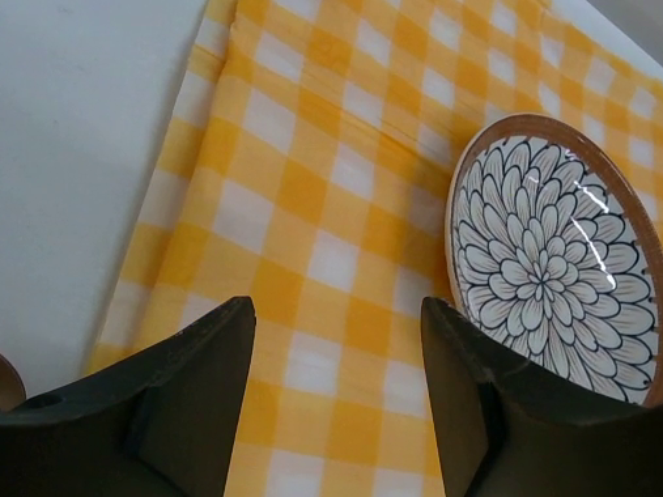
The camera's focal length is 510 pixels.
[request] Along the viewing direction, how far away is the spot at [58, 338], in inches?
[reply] I'd estimate 7.5 in.
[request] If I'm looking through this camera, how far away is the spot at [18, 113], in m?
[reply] I'd say 0.208 m.
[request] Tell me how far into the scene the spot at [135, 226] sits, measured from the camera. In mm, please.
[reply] Roughly 216 mm from the viewpoint.
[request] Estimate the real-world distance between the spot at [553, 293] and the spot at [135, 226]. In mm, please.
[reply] ~250 mm
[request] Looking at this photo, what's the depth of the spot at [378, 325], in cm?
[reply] Around 25.3 cm.
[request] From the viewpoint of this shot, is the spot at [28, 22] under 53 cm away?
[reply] Yep
